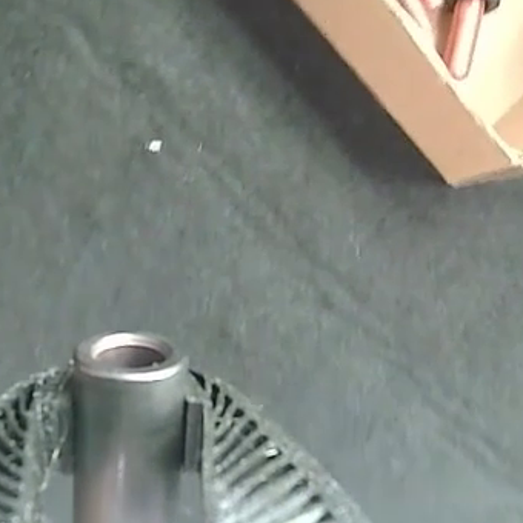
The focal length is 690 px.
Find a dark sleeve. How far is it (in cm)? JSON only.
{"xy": [129, 437], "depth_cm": 11.7}
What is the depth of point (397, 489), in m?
0.250
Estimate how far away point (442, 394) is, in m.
0.255
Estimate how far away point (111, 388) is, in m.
0.115
